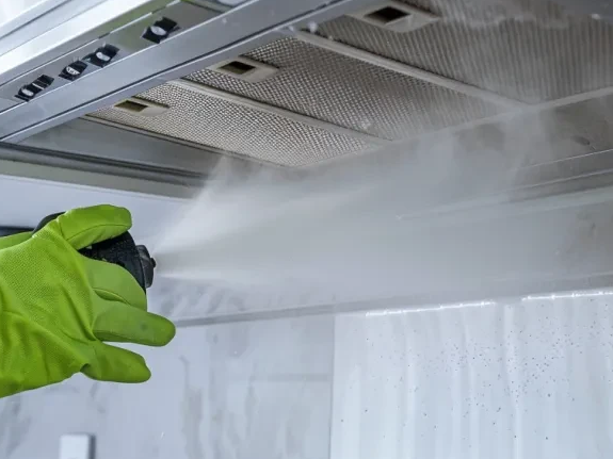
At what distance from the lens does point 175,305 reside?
130cm

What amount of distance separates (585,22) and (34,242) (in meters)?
0.51

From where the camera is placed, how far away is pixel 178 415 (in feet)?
4.15

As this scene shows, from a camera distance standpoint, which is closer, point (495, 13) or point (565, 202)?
point (495, 13)

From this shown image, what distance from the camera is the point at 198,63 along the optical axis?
654mm

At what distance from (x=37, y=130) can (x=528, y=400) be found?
450 mm

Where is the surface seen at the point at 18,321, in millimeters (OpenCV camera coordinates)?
(-239, 76, 855)

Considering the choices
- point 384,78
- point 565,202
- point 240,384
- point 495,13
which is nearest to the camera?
point 495,13

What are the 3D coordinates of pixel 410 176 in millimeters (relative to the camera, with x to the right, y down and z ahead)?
(97, -50, 948)

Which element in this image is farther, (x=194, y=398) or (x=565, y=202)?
(x=194, y=398)

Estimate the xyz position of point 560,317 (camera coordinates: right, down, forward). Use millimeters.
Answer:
(200, 70, 804)

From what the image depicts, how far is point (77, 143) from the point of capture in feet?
2.98

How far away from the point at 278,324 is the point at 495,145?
367 millimetres

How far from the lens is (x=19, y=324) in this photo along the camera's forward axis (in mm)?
859

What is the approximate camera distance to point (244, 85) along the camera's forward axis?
73cm

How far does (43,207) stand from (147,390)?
370 mm

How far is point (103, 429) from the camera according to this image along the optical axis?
1.41 meters

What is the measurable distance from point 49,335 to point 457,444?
0.35 meters

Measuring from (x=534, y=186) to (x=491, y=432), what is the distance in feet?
0.67

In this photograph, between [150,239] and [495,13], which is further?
[150,239]

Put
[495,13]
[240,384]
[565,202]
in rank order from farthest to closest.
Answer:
1. [240,384]
2. [565,202]
3. [495,13]

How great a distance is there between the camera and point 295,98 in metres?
0.76

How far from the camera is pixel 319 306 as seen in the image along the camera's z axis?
1060 millimetres
